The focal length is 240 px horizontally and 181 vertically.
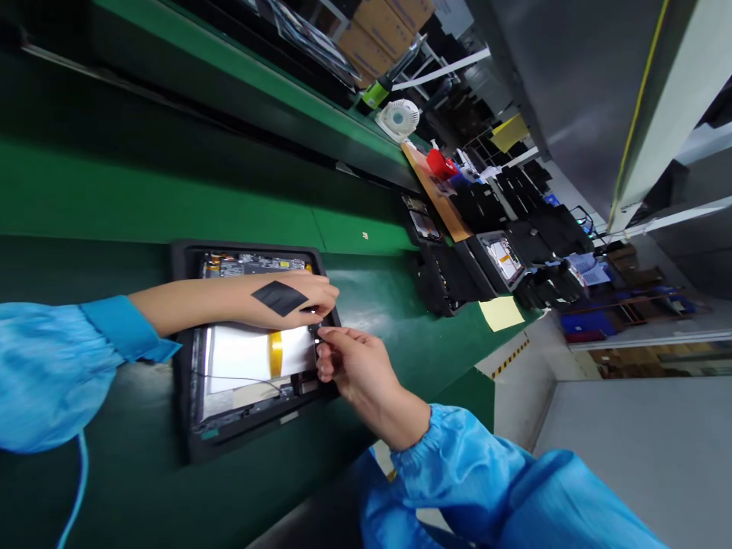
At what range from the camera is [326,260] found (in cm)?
40.1

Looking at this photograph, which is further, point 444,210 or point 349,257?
point 444,210

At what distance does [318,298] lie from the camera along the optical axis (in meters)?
0.26

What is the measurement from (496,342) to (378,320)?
1.458ft

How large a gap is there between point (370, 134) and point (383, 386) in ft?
3.19

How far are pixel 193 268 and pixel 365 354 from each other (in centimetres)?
20.3

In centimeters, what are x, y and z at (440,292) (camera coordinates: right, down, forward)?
(15.7, 5.2, 48.0)

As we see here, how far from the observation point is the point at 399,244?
1.790 ft

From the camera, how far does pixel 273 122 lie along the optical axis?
1.08m

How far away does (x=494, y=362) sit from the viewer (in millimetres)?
2139

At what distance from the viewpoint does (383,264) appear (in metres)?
0.48

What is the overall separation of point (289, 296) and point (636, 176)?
22.90 inches

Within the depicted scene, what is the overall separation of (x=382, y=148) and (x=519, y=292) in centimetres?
91.0

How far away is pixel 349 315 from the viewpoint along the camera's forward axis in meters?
0.38

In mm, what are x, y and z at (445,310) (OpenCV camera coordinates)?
(168, 101, 485)

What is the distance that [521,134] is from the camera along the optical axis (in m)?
0.91

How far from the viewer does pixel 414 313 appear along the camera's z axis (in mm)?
462

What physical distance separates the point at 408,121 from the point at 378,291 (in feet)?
2.83

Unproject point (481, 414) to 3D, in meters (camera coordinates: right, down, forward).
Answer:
(0.492, 0.786, 0.958)
